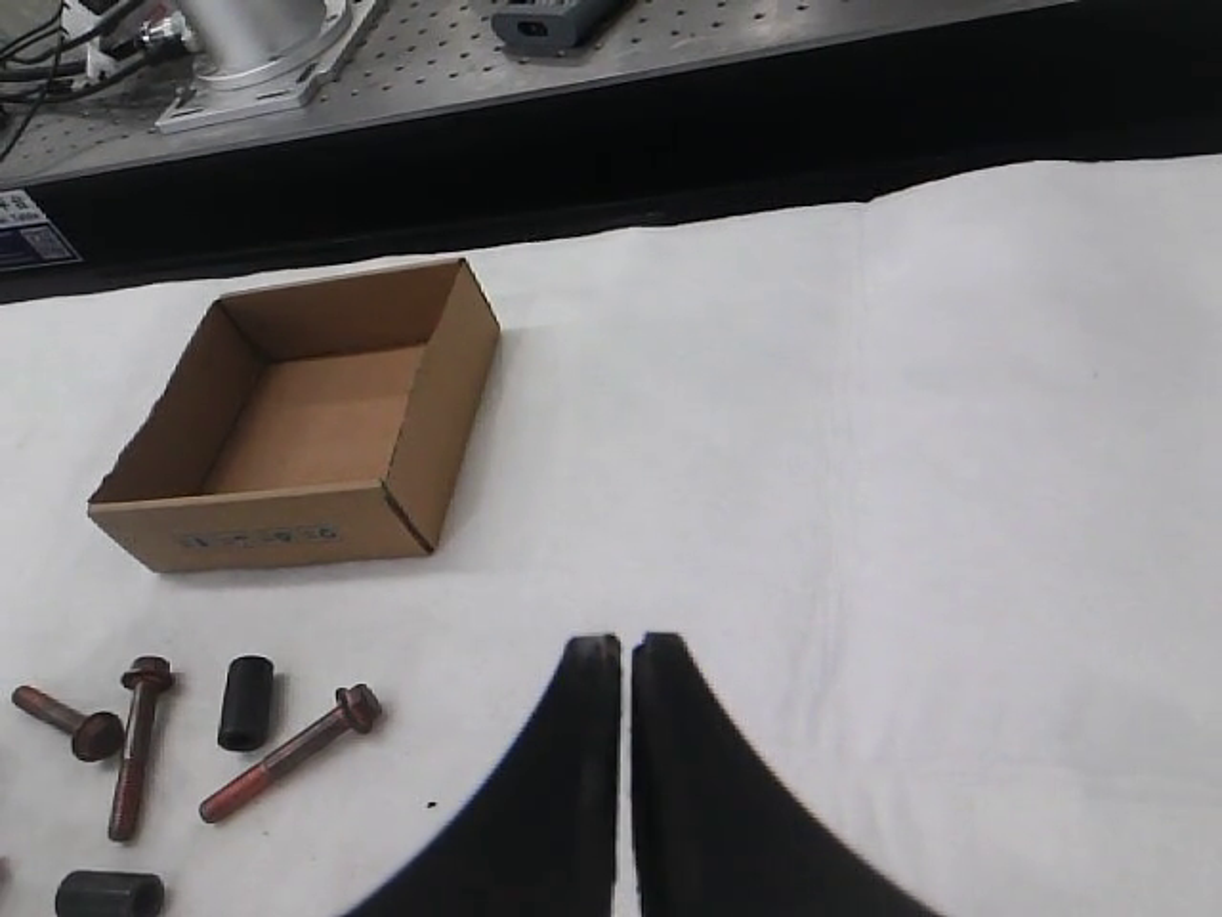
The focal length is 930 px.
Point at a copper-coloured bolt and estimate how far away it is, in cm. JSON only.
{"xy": [149, 677], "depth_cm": 40.0}
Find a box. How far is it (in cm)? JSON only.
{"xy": [302, 438], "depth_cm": 49.7}
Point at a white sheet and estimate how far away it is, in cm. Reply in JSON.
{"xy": [888, 449], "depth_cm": 38.6}
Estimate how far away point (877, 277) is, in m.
0.455
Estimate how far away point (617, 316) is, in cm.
49.3
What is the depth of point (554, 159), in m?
0.599
